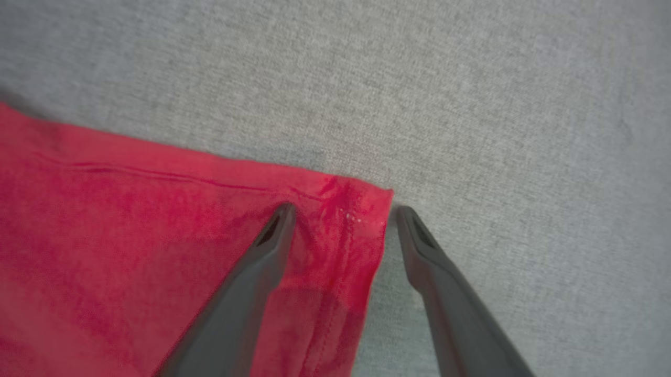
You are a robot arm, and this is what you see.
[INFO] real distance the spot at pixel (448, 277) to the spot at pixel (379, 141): 0.055 m
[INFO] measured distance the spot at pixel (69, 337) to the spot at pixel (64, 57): 0.099 m
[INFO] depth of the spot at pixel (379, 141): 0.102 m
